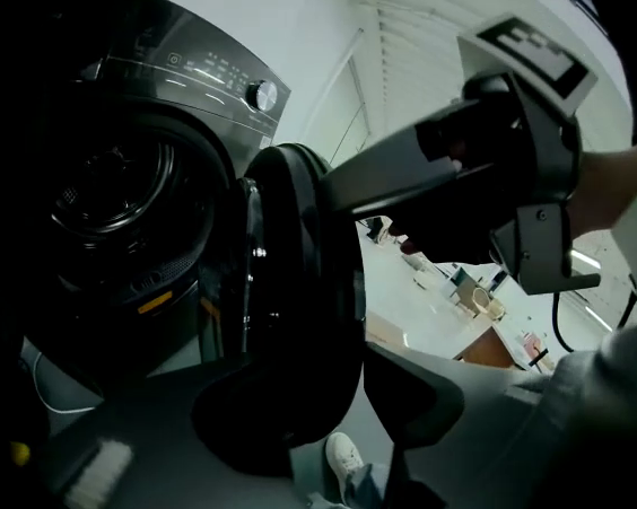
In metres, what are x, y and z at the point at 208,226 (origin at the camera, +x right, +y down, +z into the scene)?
(-0.295, -0.077, 0.416)

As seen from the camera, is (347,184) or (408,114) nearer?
(347,184)

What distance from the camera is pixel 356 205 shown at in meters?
0.081

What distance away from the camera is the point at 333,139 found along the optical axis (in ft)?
8.582

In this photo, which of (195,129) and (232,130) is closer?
(195,129)

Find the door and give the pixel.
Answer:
[304,268]

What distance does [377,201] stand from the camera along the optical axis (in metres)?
0.074

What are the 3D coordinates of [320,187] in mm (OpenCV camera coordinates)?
(1, -38, 94)

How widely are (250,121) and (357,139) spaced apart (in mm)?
4312

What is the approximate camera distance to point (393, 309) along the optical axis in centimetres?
195.4

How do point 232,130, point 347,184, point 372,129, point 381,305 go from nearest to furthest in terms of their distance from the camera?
point 347,184 < point 232,130 < point 381,305 < point 372,129

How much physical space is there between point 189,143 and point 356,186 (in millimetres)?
316

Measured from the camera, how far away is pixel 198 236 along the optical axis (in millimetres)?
415

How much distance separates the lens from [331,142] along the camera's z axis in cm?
260.5

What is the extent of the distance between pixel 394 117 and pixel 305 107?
2.958 meters

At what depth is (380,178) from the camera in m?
0.070

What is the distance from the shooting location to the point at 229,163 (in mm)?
322

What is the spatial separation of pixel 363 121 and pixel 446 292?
429.8 centimetres
